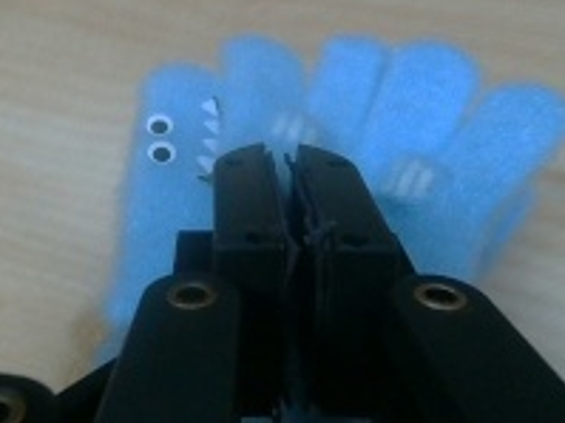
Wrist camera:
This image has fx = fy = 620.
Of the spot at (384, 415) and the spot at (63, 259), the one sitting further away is the spot at (63, 259).
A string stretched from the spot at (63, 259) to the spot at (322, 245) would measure 11.5 centimetres.
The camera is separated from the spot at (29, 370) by 16.1 centimetres.
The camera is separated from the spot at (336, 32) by 21.7 centimetres.
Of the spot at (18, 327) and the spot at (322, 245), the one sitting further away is the spot at (18, 327).
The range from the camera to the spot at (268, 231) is 8.5 centimetres.
